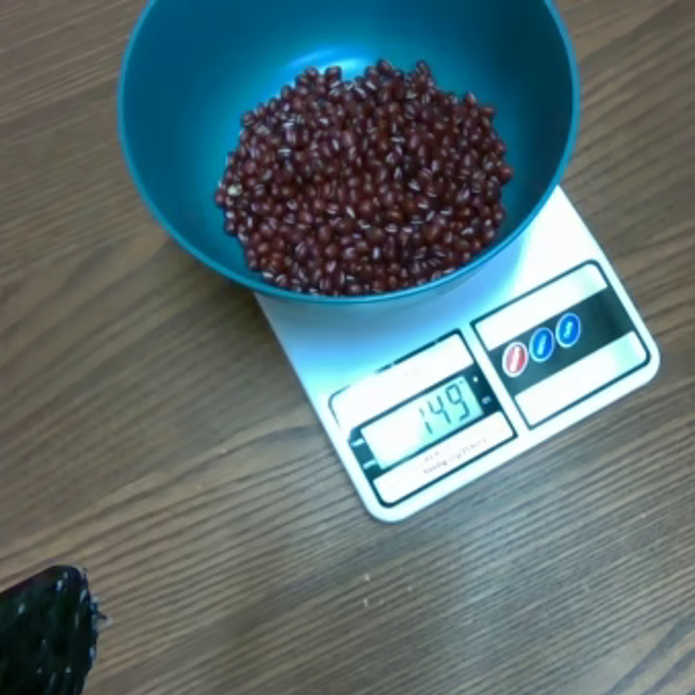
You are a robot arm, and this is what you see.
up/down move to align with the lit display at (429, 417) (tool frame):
3 in down
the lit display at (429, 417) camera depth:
12 in
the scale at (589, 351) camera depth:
12 in
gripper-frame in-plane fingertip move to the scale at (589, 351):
3 in right, 2 in down
